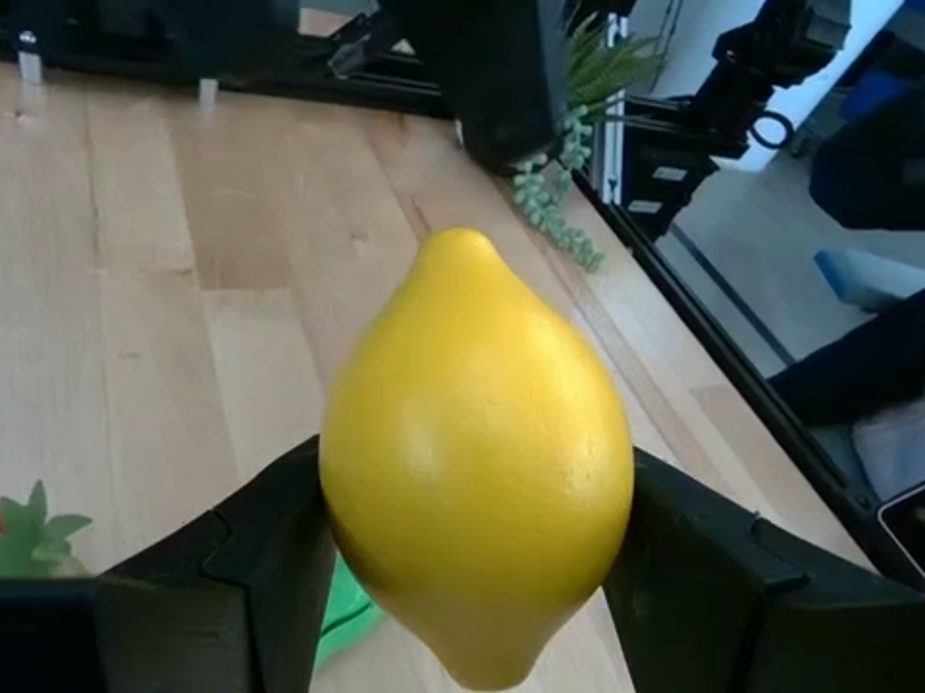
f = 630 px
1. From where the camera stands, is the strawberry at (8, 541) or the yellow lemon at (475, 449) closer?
The yellow lemon.
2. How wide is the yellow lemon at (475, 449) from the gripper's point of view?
Roughly 1.8 inches.
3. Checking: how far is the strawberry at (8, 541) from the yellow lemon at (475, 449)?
Roughly 6.8 inches.
